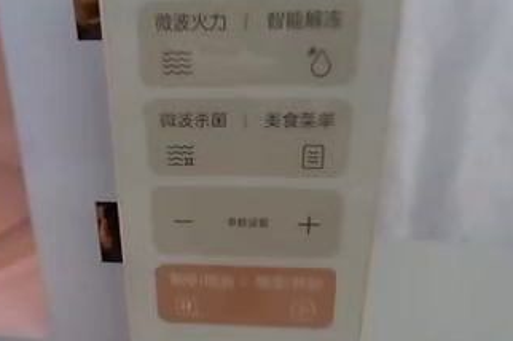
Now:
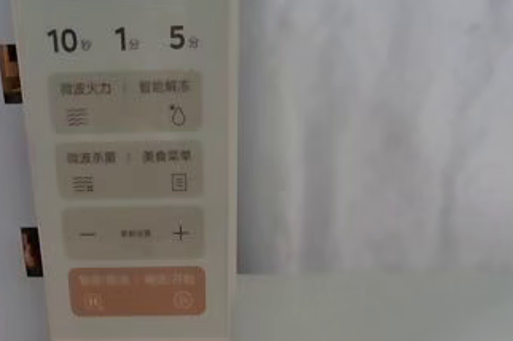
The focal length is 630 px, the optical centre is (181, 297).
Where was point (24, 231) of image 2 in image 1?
[100, 206]
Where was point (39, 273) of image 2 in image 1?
[117, 258]
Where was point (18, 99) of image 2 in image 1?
[96, 34]
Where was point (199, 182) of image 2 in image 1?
[342, 157]
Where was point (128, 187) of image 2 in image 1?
[241, 161]
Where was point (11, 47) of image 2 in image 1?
out of view
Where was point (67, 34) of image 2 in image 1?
out of view
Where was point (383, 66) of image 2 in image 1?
out of view
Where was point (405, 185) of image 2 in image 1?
out of view
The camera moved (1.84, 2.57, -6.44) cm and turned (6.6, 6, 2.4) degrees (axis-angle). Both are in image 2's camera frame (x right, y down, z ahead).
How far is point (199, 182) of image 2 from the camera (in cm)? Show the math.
In image 1: (342, 157)
Lens distortion: small
Without the rotation = (342, 157) rotated by (-6.6, -6, -2.4) degrees = (267, 229)
Shift in x = 267 - 199 = 68 px
Pixels from centre = 267 - 181 = 86 px
Depth = (focal length · move right - pixels from centre · move ahead) / shift = (630 · 1.84 - 86 · (-6.44)) / 68 = (1159.2 - (-553.84)) / 68 = 1713.04 / 68 = 25.2 cm
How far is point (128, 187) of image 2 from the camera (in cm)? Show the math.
In image 1: (241, 161)
Lens distortion: small
Without the rotation = (241, 161) rotated by (-6.6, -6, -2.4) degrees = (170, 235)
Shift in y = 235 - 187 = 48 px
Pixels from centre = 235 - 297 = -62 px
Depth = (focal length · move down - pixels from centre · move ahead) / shift = (630 · 2.57 - (-62) · (-6.44)) / 48 = (1619.1 - 399.28) / 48 = 1219.82 / 48 = 25.4 cm
